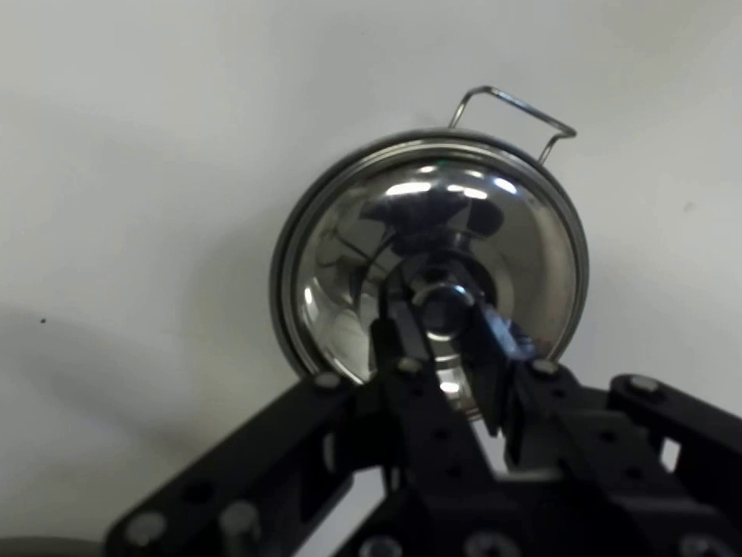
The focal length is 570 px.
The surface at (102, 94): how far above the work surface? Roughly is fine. 0 centimeters.
